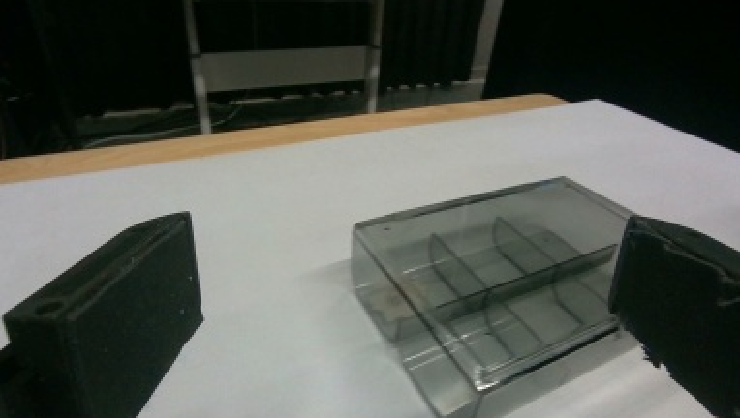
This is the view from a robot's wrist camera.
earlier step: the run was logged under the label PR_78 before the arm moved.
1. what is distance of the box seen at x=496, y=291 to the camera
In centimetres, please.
25.1 cm
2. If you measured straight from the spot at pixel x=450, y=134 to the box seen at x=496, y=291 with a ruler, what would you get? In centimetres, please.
29.0 cm
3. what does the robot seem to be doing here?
it looks like the gripper is open and may be about to grasp the clear compartment container.
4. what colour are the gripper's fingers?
black
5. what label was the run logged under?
it was logged under PR_78.
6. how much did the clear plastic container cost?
i can't tell its price from the photo.
